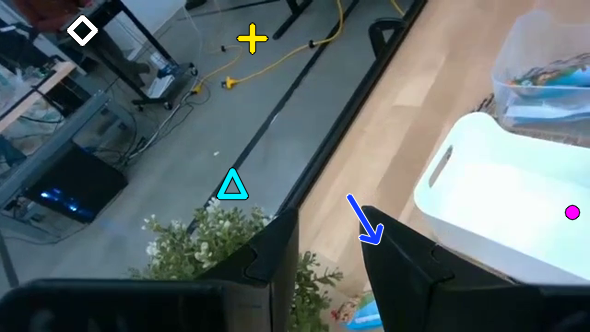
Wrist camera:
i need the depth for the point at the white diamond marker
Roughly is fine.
About 2.7 meters from the camera.
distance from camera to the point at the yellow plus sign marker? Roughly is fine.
Its depth is about 3.4 meters.
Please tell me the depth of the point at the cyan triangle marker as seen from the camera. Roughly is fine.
I'd estimate 2.1 meters.
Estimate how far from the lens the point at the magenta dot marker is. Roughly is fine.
The point at the magenta dot marker sits about 0.3 meters away.
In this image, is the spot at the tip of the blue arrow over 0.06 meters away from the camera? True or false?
true
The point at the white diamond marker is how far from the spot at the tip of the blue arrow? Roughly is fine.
Somewhere around 3.5 meters.
